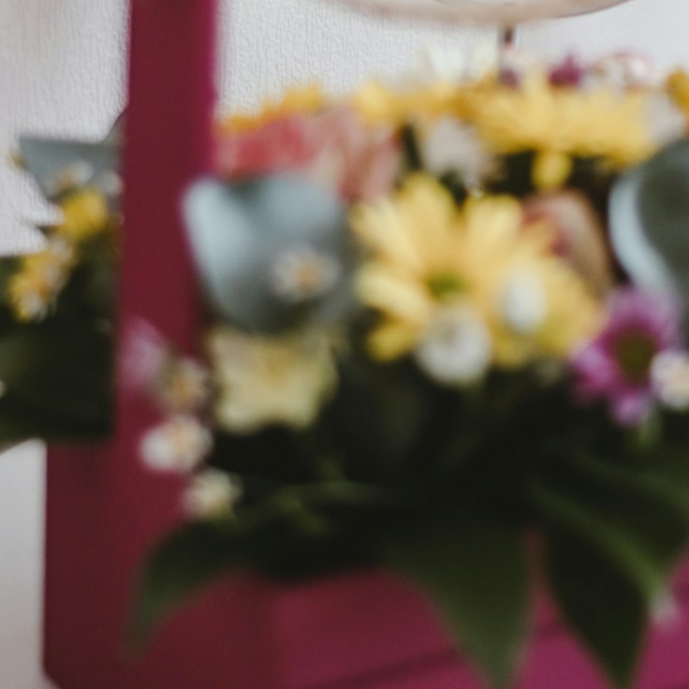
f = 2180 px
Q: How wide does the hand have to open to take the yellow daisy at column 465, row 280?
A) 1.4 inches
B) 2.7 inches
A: B) 2.7 inches
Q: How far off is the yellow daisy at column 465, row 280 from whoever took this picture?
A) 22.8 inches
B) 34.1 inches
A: A) 22.8 inches
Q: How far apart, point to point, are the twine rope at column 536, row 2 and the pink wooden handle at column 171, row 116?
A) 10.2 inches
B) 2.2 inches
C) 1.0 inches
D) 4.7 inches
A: D) 4.7 inches
